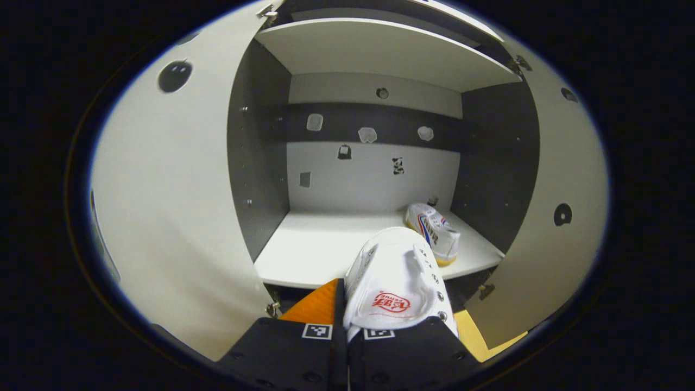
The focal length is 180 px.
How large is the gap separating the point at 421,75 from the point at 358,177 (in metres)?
0.38

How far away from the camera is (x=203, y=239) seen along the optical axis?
0.12 metres

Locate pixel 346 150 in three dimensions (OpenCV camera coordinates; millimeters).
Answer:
(-2, -140, 433)

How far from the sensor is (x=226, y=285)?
0.14 meters

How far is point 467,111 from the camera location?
13.93 inches

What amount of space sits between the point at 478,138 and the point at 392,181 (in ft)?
0.94

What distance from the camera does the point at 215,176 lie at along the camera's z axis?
0.14m

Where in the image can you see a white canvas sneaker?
[396, 282]

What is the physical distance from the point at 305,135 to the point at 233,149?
10.00 inches

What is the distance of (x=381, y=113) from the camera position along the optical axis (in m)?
0.39

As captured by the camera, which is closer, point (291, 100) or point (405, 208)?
point (291, 100)

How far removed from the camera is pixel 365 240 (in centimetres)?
34.1

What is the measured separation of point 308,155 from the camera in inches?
17.10

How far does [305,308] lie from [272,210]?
0.959ft

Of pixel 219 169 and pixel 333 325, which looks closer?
pixel 333 325

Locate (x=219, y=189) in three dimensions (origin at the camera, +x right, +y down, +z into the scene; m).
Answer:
(-0.138, -0.010, 0.150)

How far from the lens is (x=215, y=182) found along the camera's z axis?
142mm

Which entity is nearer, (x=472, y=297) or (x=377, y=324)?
(x=377, y=324)
